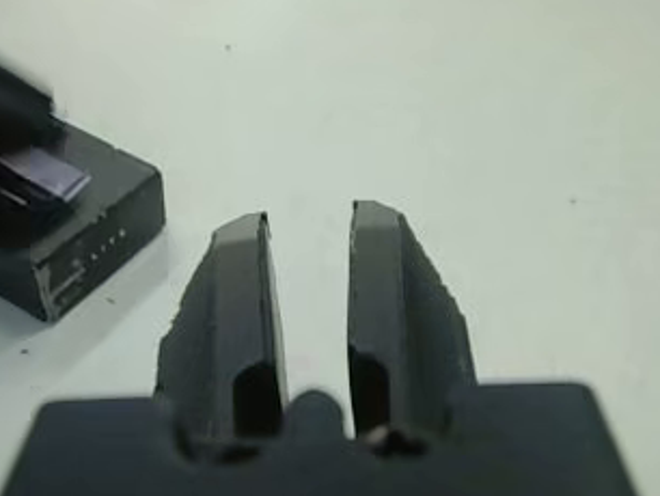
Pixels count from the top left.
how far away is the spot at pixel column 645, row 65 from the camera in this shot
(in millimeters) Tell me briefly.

Looks like 380 mm.

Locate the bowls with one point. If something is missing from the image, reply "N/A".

N/A

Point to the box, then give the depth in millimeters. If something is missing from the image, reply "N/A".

column 80, row 249, 198 mm

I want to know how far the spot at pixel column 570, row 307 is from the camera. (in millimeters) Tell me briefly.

231 mm from the camera.

